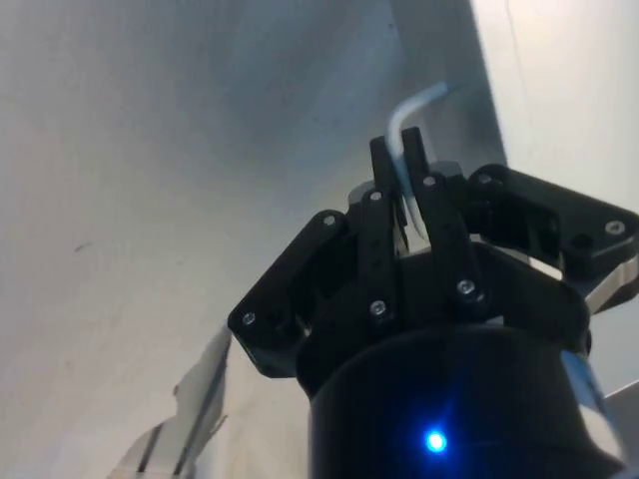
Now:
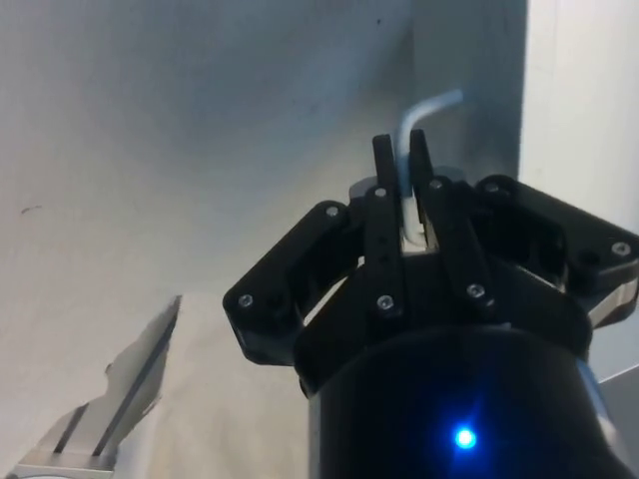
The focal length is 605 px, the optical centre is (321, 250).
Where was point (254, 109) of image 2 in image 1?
[274, 129]
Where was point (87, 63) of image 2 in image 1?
[111, 108]
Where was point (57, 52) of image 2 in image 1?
[83, 101]
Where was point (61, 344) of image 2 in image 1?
[128, 370]
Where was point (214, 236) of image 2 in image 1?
[255, 256]
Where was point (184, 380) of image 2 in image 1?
[248, 398]
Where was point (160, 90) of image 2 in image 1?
[181, 123]
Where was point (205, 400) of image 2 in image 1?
[273, 417]
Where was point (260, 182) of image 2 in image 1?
[292, 199]
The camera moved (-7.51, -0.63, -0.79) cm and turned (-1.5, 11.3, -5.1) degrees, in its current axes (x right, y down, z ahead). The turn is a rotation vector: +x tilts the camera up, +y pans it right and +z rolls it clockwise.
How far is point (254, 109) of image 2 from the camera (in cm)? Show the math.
In image 1: (274, 129)
Lens distortion: small
With the camera's turn undone = (274, 129) rotated by (1.5, -11.3, 5.1) degrees = (162, 99)
Disparity in x = 162 - 254 = -92 px
Pixels from centre = 162 - 321 = -159 px
Depth = (focal length × move right - pixels from centre × move ahead) / disparity = (605 × (-7.51) - (-159) × (-0.79)) / (-92) = (-4543.55 - 125.61) / (-92) = -4669.16 / (-92) = 50.8 cm
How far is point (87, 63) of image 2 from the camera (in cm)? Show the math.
In image 1: (111, 108)
Lens distortion: small
With the camera's turn undone = (111, 108) rotated by (1.5, -11.3, 5.1) degrees = (-20, 51)
Disparity in x = -20 - 87 = -107 px
Pixels from centre = -20 - 321 = -341 px
Depth = (focal length × move right - pixels from centre × move ahead) / disparity = (605 × (-7.51) - (-341) × (-0.79)) / (-107) = (-4543.55 - 269.39) / (-107) = -4812.94 / (-107) = 45.0 cm
